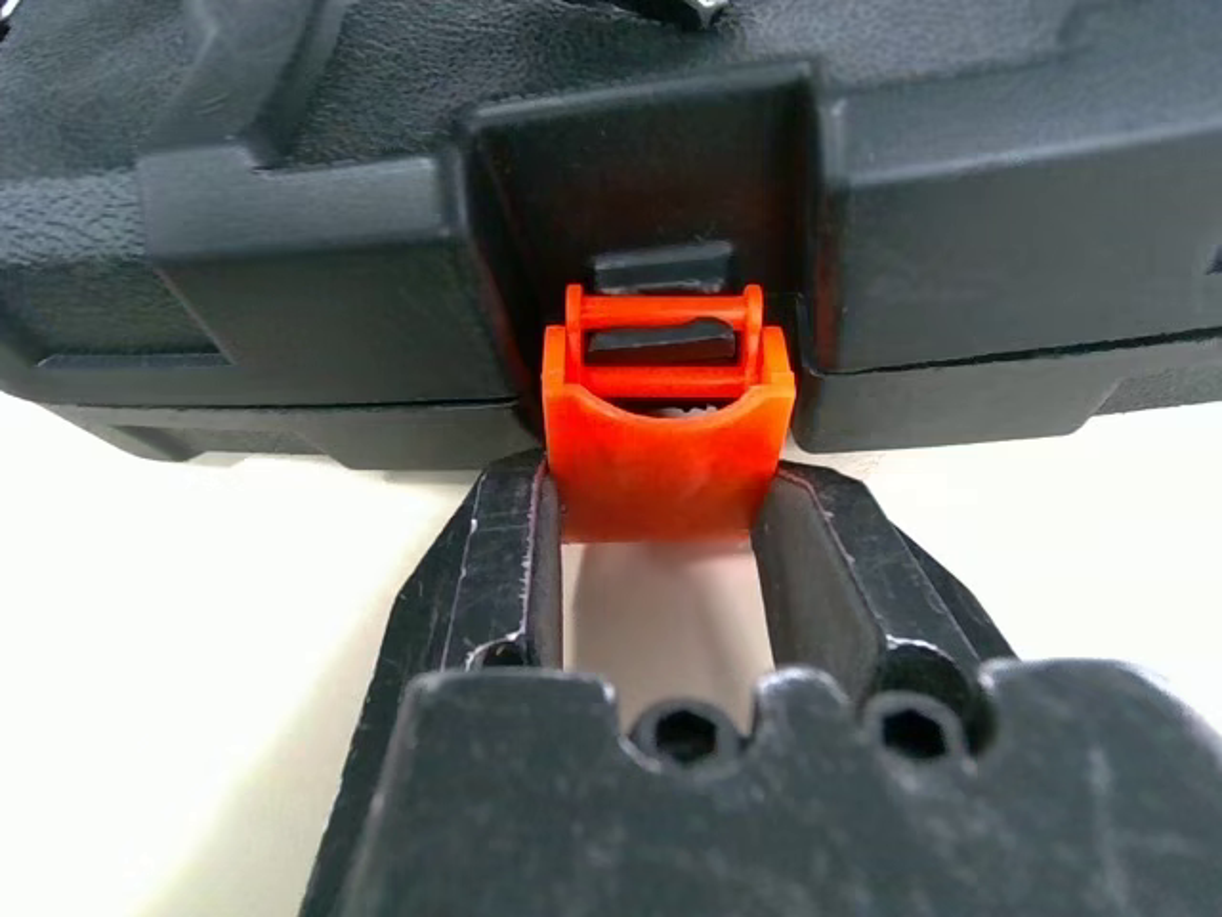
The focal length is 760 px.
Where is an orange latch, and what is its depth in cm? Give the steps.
Location: (638, 476)
Opposite edges: (545, 414), (789, 414)
Apparent size = 789 - 545 = 244 px
Actual size: about 2.5 cm
Distance from the camera = focal length * actual size / apparent size = 760 * 2.5 / 244 = 7.8 cm
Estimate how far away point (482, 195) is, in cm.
6.9
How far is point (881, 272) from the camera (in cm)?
6.7
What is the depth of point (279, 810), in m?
0.10
